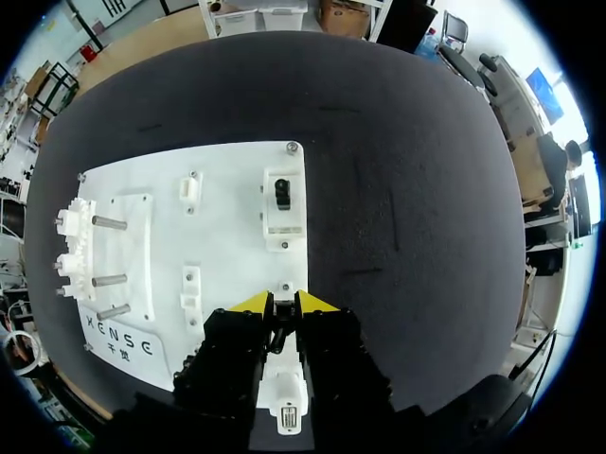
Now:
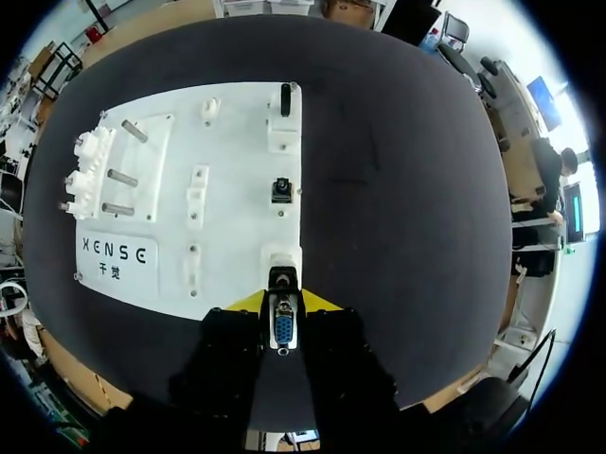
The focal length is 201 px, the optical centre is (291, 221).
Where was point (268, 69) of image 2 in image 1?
[259, 121]
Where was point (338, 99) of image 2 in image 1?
[348, 158]
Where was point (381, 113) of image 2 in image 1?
[399, 170]
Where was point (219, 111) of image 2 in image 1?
[201, 192]
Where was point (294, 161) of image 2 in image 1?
[298, 260]
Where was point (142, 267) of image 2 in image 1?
[150, 357]
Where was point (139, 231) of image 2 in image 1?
[140, 325]
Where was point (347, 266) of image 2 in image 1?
hidden
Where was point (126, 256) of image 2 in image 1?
[132, 345]
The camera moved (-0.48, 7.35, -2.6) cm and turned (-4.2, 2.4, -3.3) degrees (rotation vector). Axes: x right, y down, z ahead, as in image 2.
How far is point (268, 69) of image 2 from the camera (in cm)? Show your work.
Same point in image 1: (259, 121)
Lens distortion: too large to triangulate
Depth by eye ≈ 19.7 cm
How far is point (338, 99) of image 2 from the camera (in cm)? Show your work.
Same point in image 1: (348, 158)
Lens distortion: too large to triangulate
Depth by eye ≈ 19.9 cm
